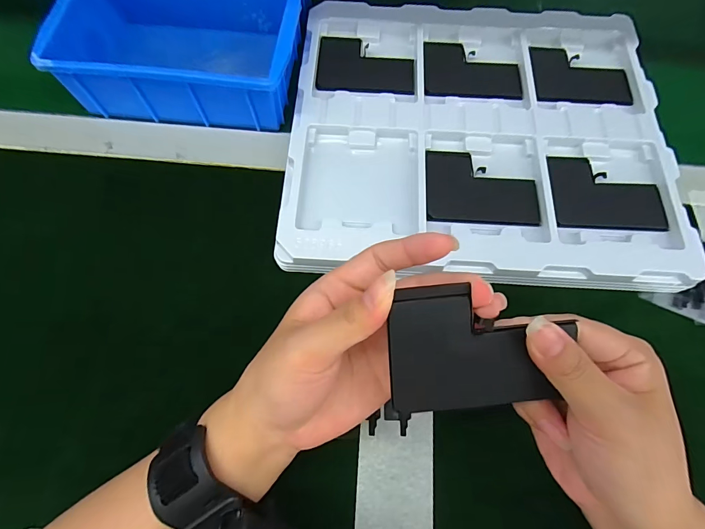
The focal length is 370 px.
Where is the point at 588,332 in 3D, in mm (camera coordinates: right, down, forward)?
(115, 33, 183)

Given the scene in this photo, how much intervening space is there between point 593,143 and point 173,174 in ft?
1.230

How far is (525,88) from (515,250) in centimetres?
16.9

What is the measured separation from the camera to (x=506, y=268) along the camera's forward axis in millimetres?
279

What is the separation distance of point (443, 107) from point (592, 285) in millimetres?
193

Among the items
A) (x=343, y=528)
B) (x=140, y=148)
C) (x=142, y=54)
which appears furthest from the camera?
(x=142, y=54)

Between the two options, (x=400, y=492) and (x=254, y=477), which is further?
(x=400, y=492)

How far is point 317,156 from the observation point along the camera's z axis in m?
0.327

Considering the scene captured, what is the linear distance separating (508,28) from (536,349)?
0.349m

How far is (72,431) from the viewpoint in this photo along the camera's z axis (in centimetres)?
26.4

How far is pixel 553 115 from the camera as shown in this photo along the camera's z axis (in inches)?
13.02

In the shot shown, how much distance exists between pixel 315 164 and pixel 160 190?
0.146 metres

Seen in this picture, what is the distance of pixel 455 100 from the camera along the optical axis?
34.3cm

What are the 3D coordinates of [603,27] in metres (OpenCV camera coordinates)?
(0.250, -0.237, 0.374)

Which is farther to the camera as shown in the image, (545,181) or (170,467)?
(545,181)

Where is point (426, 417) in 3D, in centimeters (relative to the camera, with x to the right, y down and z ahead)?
(5.2, 10.9, 26.7)

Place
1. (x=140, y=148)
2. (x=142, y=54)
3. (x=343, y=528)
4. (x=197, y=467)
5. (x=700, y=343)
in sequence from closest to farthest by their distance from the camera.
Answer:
(x=197, y=467) → (x=343, y=528) → (x=700, y=343) → (x=140, y=148) → (x=142, y=54)

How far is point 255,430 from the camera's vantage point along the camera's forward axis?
197 mm

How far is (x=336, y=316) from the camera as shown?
0.174m

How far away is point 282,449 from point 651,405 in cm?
18.1

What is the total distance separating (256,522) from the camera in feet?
0.587

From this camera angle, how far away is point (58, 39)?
32.8 centimetres

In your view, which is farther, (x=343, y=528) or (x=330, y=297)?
(x=343, y=528)
